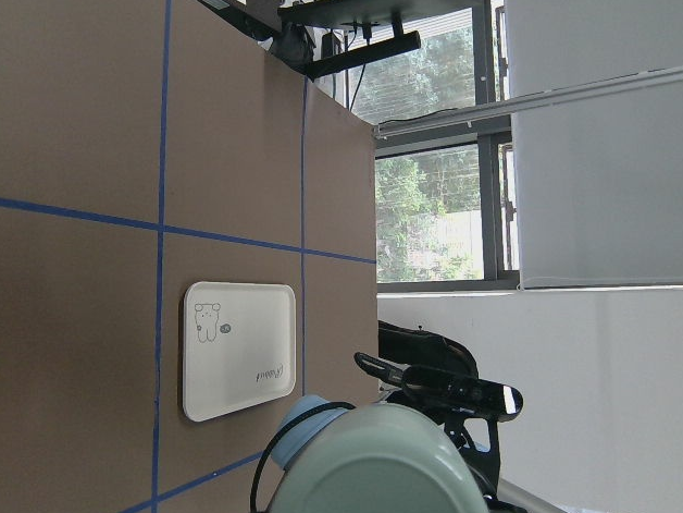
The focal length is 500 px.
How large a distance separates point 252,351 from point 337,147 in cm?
59.4

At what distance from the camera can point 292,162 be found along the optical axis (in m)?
1.094

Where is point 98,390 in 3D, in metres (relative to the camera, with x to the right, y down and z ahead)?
(-0.316, 0.174, 0.656)

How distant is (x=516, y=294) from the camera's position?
2383 mm

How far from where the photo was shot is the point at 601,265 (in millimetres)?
2255

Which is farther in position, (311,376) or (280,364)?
(311,376)

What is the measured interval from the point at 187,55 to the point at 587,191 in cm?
201.8

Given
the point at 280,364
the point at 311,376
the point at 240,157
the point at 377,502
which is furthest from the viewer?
the point at 311,376

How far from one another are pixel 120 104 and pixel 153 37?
0.136m

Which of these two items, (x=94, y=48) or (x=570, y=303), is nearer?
(x=94, y=48)

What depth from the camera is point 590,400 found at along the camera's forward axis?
2189mm

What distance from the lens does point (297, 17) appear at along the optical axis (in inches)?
42.86

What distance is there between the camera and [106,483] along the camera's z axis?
0.657 metres

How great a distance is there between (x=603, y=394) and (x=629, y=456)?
0.265 m

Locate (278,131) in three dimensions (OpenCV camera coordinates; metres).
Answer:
(-0.130, -0.261, 1.054)

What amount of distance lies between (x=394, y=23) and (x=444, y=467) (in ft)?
3.776

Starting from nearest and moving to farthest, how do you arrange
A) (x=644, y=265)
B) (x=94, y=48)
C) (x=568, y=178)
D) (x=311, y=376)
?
(x=94, y=48), (x=311, y=376), (x=644, y=265), (x=568, y=178)

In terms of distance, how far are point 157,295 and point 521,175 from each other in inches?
83.11

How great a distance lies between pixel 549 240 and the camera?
237.5 cm

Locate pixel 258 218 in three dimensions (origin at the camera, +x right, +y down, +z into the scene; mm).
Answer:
(-161, -74, 978)

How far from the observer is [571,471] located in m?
2.206

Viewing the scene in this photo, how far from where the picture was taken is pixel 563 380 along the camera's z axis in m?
2.249

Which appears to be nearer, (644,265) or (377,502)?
(377,502)
